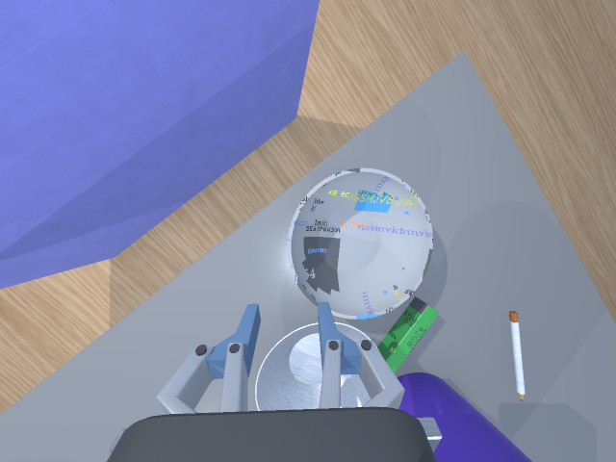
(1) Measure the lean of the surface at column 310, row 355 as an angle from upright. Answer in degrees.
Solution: 90°
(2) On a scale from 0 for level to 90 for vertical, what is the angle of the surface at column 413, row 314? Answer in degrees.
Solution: 89°
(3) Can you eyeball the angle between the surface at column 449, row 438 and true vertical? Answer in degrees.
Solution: 2°
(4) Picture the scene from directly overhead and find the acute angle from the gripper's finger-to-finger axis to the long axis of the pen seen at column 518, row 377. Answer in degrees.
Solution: 80°
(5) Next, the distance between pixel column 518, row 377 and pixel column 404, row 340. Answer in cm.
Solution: 18 centimetres
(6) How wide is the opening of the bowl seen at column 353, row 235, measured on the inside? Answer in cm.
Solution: 12 centimetres
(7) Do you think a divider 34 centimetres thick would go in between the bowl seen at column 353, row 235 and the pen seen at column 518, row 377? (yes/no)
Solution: no
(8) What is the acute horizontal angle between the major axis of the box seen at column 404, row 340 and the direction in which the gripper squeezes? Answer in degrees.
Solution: 51°
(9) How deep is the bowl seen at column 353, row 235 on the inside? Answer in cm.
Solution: 3 centimetres
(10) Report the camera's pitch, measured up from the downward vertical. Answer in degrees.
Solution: 9°
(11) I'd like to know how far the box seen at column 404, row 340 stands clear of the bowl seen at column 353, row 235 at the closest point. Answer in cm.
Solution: 4 centimetres
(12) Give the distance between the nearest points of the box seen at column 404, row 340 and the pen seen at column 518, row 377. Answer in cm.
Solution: 11 centimetres
